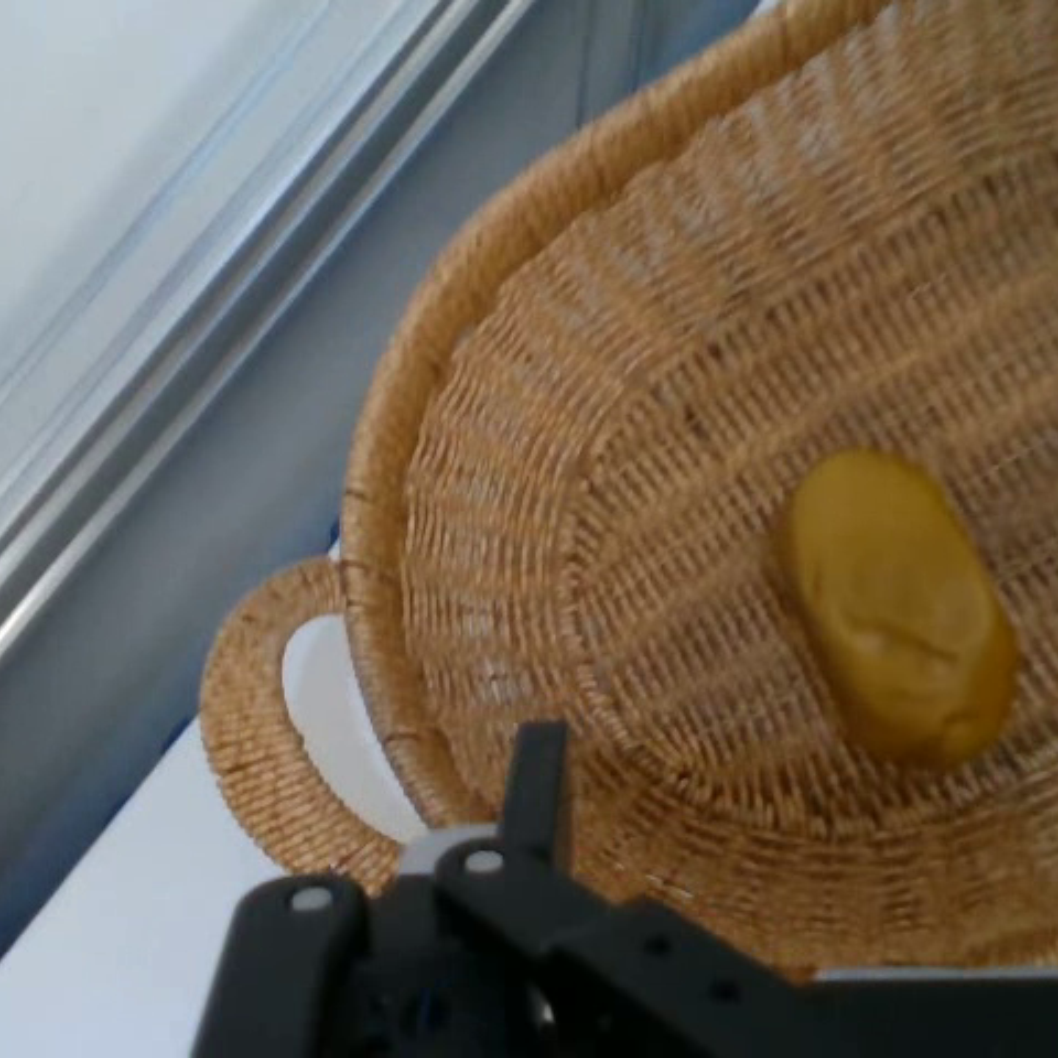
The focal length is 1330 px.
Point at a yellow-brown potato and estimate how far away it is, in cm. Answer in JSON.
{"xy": [891, 585], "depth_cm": 35.1}
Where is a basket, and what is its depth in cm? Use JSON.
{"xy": [922, 232], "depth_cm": 43.3}
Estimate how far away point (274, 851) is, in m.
0.324
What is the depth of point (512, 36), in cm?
63.2
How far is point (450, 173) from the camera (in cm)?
66.1
